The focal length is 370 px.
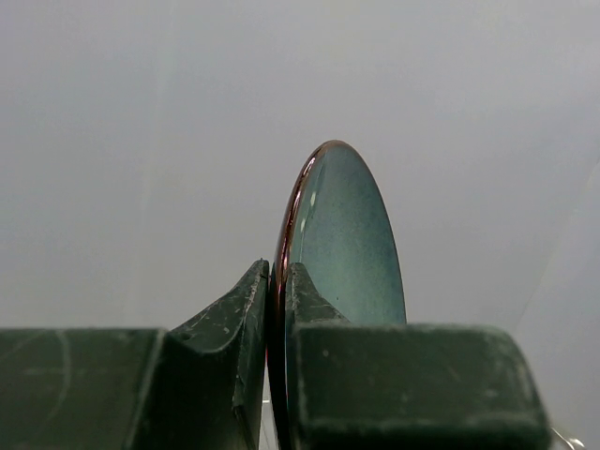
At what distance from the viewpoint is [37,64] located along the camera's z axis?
0.384m

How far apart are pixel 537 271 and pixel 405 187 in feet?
1.414

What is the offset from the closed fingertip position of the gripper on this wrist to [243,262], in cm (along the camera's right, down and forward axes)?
(-7.0, 3.4, 40.6)

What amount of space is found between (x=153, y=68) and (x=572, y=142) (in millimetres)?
739

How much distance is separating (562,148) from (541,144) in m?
0.059

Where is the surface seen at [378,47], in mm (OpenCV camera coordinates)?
(118, -250, 505)

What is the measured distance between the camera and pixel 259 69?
466 mm

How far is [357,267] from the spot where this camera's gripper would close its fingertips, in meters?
0.084

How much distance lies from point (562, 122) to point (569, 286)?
0.338m

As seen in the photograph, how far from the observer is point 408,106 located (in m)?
0.550

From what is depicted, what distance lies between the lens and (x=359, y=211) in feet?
0.715

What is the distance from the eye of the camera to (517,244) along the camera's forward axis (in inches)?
29.12

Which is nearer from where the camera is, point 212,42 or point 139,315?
point 212,42

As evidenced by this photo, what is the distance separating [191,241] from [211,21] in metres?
0.280

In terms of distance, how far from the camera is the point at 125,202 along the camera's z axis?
466 millimetres

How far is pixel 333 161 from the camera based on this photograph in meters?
0.185

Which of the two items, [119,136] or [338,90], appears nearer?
[119,136]

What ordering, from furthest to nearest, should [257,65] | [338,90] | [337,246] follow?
[338,90] → [257,65] → [337,246]

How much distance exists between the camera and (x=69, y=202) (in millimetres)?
443

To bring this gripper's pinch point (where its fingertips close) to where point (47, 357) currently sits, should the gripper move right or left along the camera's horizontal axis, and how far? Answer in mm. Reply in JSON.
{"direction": "left", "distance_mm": 17}

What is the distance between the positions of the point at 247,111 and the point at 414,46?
25.9 centimetres

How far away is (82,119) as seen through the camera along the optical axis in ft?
1.368

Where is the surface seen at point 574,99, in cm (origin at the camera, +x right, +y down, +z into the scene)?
(50.1, -22.9, 64.9)

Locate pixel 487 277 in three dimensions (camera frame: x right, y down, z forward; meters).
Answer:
(0.397, 0.099, 0.745)

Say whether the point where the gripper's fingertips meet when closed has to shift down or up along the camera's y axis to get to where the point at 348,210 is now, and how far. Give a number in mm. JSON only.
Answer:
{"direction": "up", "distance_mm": 27}

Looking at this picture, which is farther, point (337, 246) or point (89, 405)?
point (337, 246)

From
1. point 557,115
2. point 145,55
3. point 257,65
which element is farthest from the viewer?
point 557,115
